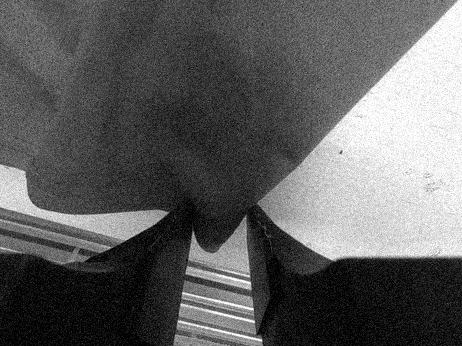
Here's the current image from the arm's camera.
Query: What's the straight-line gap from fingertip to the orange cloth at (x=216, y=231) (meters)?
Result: 0.012
